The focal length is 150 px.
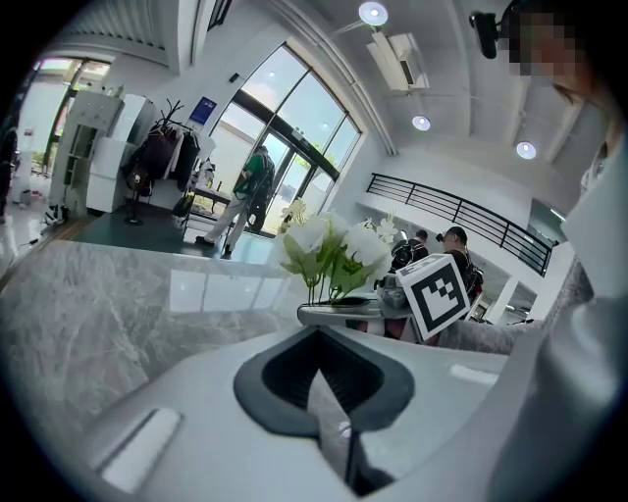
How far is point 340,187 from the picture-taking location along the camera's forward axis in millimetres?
4233

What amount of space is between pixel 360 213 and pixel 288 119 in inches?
154.01

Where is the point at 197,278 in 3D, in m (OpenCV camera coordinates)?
(-0.337, 0.072, 0.354)

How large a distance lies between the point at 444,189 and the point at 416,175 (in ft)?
3.269

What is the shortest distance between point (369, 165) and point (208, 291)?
564.1 cm

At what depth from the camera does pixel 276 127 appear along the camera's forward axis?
2.570 metres

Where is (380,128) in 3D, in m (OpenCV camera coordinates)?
(1.985, -3.898, 3.615)

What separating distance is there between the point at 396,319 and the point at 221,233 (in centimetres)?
236.8

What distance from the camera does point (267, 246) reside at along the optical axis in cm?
323.2

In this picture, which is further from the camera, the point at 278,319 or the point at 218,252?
the point at 218,252

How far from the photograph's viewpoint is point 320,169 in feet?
12.415

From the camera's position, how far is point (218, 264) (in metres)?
0.469

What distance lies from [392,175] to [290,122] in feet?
11.898

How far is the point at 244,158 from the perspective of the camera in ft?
8.663

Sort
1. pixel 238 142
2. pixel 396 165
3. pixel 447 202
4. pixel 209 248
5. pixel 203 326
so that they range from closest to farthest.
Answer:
pixel 203 326, pixel 209 248, pixel 238 142, pixel 447 202, pixel 396 165

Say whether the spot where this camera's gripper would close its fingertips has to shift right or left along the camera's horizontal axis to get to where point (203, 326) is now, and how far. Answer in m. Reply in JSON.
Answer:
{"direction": "left", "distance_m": 0.242}

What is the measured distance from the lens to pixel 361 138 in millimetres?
3936

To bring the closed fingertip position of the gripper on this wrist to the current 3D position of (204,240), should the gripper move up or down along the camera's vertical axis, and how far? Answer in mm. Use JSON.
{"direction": "up", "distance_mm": 246}

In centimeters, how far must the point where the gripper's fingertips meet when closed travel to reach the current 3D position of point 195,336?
28.2

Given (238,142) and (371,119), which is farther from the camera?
(371,119)

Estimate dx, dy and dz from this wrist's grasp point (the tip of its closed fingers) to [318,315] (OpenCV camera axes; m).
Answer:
(-0.006, 0.016, 0.050)

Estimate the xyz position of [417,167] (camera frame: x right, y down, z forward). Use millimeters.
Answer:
(3287, -2826, 3890)

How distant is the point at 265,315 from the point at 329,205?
4.278 meters

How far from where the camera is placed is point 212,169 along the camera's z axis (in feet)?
6.650

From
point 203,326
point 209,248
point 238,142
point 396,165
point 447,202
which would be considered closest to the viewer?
point 203,326

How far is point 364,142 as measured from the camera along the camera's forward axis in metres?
3.932
